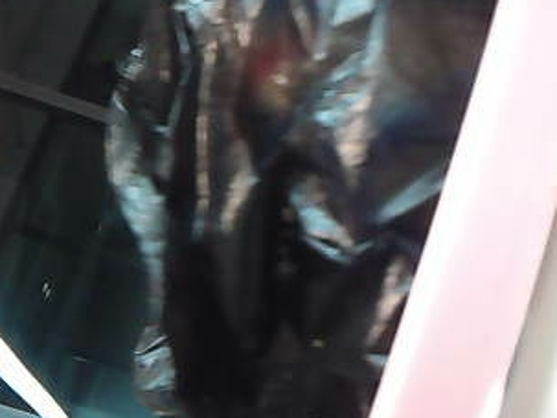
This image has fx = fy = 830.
Measured in 3D, the distance from pixel (499, 100) to pixel (453, 389) is 3.7 cm.
Looking at pixel (113, 413) and pixel (453, 389), what sits nearer the lens is pixel (453, 389).
In this image, the depth of pixel (493, 378) is roughly 9.9 cm.
In this image, the depth of pixel (425, 122) is roughly 11.9 cm.
Pixel (425, 122) lies at a distance from pixel (113, 413) of about 300.7 cm.
For pixel (440, 10) versus pixel (522, 207), closer to the camera is pixel (522, 207).
Pixel (499, 100) sits 10.7 cm from the camera.
